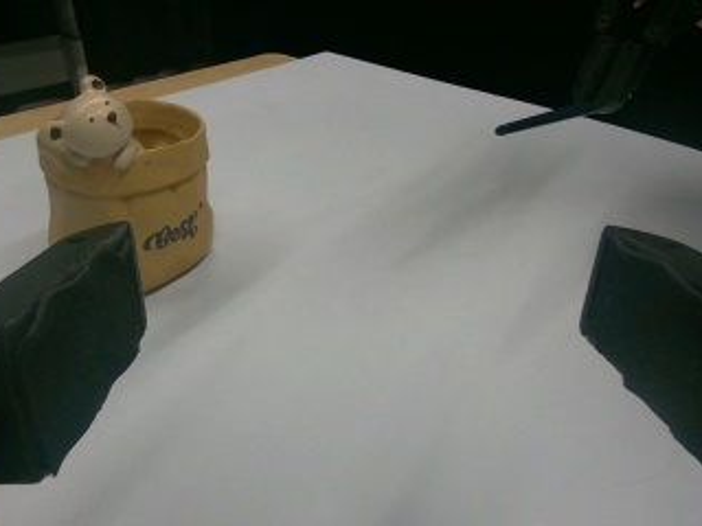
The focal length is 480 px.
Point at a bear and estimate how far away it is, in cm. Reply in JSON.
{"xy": [88, 136], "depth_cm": 18.7}
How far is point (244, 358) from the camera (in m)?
0.221
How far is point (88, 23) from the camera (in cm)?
209.7
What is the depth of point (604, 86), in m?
0.282
